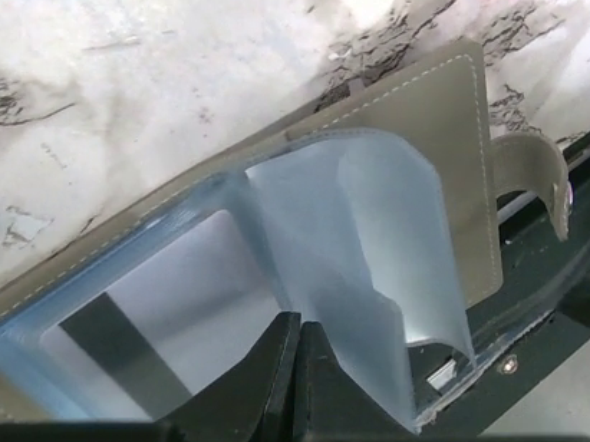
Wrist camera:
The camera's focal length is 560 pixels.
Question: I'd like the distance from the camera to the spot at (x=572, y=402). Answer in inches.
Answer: 14.0 inches.

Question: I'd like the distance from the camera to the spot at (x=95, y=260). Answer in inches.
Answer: 5.4 inches.

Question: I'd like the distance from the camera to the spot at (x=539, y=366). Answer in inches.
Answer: 11.8 inches.

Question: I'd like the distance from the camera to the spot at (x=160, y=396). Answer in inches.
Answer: 6.2 inches.

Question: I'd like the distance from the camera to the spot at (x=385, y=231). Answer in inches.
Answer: 6.1 inches.

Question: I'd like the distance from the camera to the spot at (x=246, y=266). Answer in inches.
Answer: 6.1 inches.

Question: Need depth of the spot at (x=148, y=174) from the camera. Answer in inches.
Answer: 5.6 inches.

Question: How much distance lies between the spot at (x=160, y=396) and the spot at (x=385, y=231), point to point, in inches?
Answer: 3.1 inches.

